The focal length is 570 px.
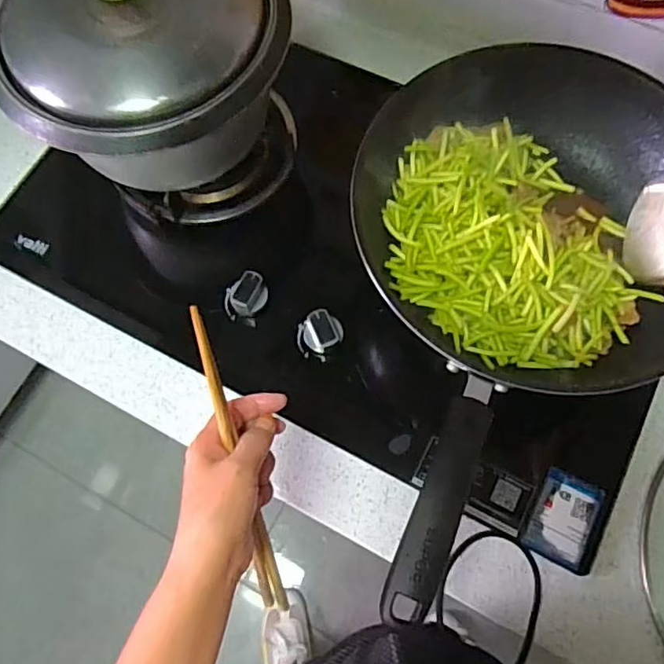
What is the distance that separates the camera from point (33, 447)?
4.546 ft

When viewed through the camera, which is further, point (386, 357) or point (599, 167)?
point (386, 357)

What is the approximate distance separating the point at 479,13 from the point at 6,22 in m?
0.51

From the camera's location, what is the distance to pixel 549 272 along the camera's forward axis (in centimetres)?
50.1

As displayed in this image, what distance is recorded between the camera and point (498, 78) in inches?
23.12

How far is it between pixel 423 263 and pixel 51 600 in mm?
1316

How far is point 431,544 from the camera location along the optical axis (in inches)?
14.76

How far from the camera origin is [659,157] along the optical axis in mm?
549

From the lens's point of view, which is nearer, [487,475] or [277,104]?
[487,475]

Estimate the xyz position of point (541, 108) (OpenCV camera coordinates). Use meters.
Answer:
(0.213, -0.226, 0.584)

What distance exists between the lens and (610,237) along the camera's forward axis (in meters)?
0.57

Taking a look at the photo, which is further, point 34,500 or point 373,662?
point 34,500

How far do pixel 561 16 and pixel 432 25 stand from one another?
0.496ft

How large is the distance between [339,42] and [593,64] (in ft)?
1.18

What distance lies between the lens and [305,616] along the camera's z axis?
1208 mm

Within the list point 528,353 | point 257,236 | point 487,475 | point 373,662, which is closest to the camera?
point 373,662

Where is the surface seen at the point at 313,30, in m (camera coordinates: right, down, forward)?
(-0.025, -0.410, 0.779)

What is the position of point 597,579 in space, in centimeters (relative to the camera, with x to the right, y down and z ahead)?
(24.6, 23.0, 53.3)

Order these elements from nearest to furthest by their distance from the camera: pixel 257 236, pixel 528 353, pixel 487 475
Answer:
pixel 528 353
pixel 487 475
pixel 257 236

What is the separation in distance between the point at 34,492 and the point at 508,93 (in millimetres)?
1353

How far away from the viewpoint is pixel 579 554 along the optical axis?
0.53 meters

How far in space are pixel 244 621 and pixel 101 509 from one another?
18.37 inches

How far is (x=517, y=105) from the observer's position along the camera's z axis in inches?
23.29
